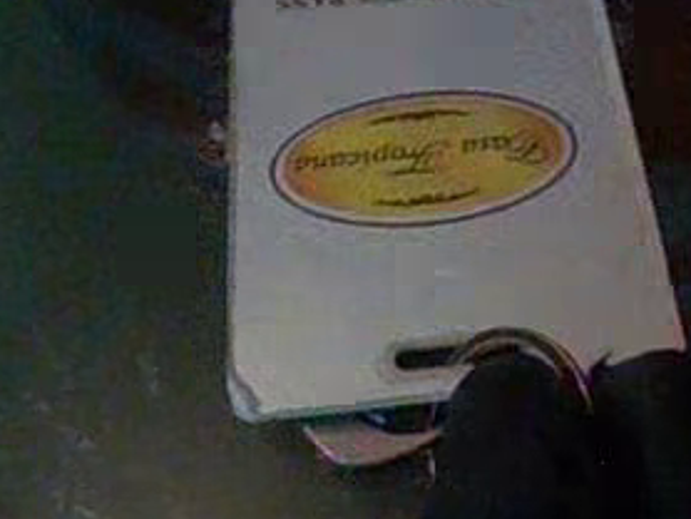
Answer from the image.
Quick check: how far is point column 438, row 70 from point column 3, row 430?
Options: 0.072 m | 0.108 m | 0.160 m | 0.049 m
0.072 m
What is the depth value of point column 438, row 70?
Options: 0.527 m | 0.271 m | 0.139 m | 0.072 m
0.139 m
How long would a straight line from point column 475, row 333 to point column 349, row 202 be?
Options: 0.012 m | 0.005 m | 0.025 m | 0.003 m
0.025 m
Report the depth value at point column 475, row 333.
Options: 0.401 m | 0.218 m | 0.739 m | 0.118 m
0.118 m
Report the point-to-point distance between point column 336, row 276 and point column 640, row 70.
Options: 0.095 m | 0.060 m
0.060 m
What's the distance to point column 640, row 70 from the camera position?
Options: 0.650 m | 0.399 m | 0.150 m | 0.244 m
0.150 m
If I'm looking through this camera, how far away is point column 336, row 276?
Options: 0.232 m | 0.125 m
0.125 m
What's the depth of point column 115, row 314 in this frame?
Options: 0.082 m | 0.049 m | 0.136 m | 0.029 m
0.136 m
